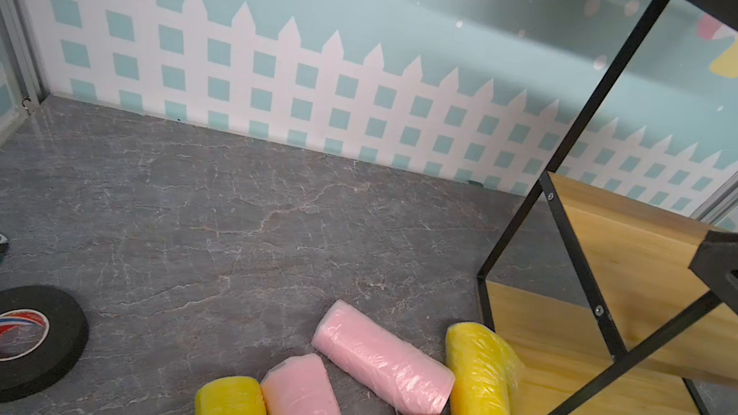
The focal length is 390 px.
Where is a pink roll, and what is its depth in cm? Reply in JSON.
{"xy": [392, 368], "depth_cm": 35.2}
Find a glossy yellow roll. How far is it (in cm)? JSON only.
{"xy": [484, 363], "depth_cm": 37.1}
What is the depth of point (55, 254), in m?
0.37
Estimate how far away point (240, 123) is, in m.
0.60
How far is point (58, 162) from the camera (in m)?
0.45
